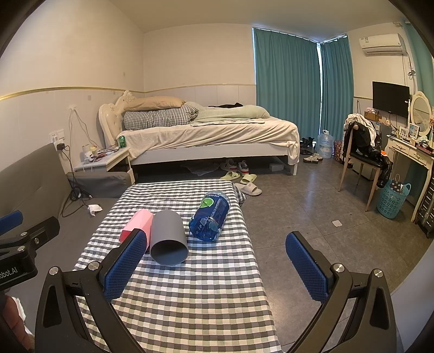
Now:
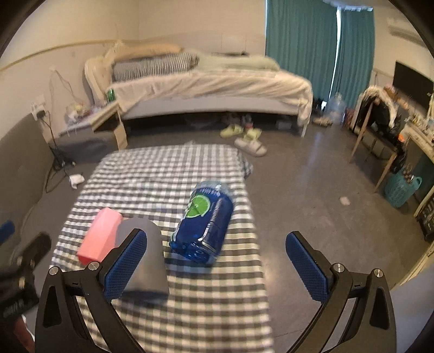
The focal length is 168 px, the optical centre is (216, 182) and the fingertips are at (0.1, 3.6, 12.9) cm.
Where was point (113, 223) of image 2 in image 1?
[148, 218]
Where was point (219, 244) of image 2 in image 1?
[220, 222]
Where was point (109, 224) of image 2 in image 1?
[145, 218]
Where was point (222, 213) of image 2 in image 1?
[222, 205]
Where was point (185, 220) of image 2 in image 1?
[199, 209]
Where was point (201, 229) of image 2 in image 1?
[209, 214]
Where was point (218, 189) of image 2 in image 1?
[218, 194]
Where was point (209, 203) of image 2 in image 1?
[213, 201]
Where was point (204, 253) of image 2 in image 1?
[211, 231]
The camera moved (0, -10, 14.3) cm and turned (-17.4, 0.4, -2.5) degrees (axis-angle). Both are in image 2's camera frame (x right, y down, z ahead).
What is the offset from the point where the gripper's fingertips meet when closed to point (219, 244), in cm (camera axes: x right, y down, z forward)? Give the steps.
Same point in image 1: (220, 222)
Lens distortion: small
Corrected for the turn = (220, 222) rotated by (17.4, -0.4, 2.5) degrees = (218, 170)
Disparity in y = 170 − 244 = -74 px
Pixels from centre = 170 − 182 = -12 px
Depth = (focal length × move down − pixels from centre × move ahead) ÷ disparity = (168 × (-10) − (-12) × 14.3) ÷ (-74) = (-1680 − (-171.6)) ÷ (-74) = -1508.4 ÷ (-74) = 20.4 cm
Right of the camera ≈ 0.3 cm
Down from the camera ≈ 8.0 cm
From the fingertips = (right, down, depth) − fingertips = (0.3, 8.0, 20.4) − (0.1, 3.6, 12.9) = (0.2, 4.4, 7.5) cm
If I closed now, would that point be between the fingertips? no
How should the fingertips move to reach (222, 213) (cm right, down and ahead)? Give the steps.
Same point in image 1: (222, 205)
Lens distortion: small
Corrected for the turn = (222, 205) rotated by (17.4, -0.4, 2.5) degrees = (221, 154)
Disparity in y = 154 − 213 = -59 px
Pixels from centre = 154 − 182 = -28 px
Depth = (focal length × move down − pixels from centre × move ahead) ÷ disparity = (168 × (-10) − (-28) × 14.3) ÷ (-59) = (-1680 − (-400.4)) ÷ (-59) = -1279.6 ÷ (-59) = 21.7 cm
Right of the camera = (x − centre x) × depth ÷ focal length = (222 − 216) × 21.7 ÷ 168 = 0.8 cm
Down from the camera = (y − centre y) × depth ÷ focal length = (213 − 182) × 21.7 ÷ 168 = 4.0 cm
From the fingertips = (right, down, depth) − fingertips = (0.8, 4.0, 21.7) − (0.1, 3.6, 12.9) = (0.7, 0.4, 8.8) cm
If I closed now, would that point be between the fingertips? no
